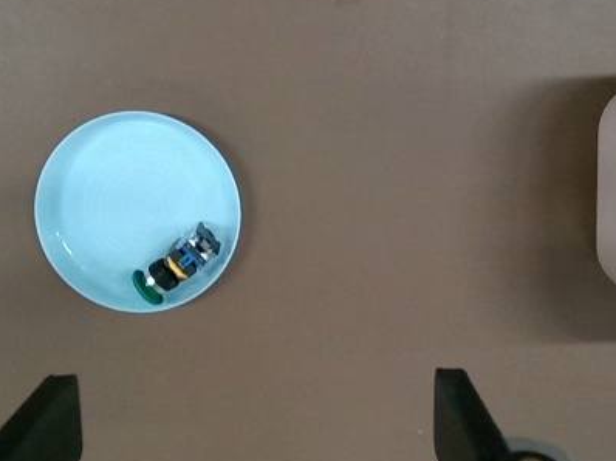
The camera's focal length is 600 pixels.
Q: More than 4.4 inches wide: is that true of the blue plate at [133, 177]? Answer in JSON.
A: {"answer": true}
Q: From this vantage point, how far off is the blue plate at [133, 177] in inches? Answer in JSON.
A: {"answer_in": 21.7}
